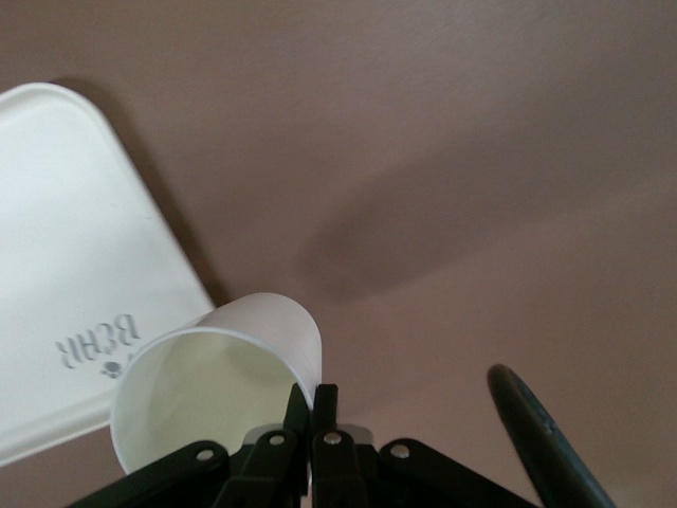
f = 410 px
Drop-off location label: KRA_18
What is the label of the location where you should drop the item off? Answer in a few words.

KRA_18

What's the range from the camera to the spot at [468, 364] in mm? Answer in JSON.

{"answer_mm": 317}

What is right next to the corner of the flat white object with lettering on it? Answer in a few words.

A white cup

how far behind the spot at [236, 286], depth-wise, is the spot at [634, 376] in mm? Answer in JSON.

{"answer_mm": 45}

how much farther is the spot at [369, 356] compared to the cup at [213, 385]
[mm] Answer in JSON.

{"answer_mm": 107}

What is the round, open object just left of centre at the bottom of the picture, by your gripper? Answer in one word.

Cup

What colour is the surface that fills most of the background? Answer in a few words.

Brown

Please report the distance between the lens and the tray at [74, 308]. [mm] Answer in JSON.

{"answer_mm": 282}

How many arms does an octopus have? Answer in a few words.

Eight arms

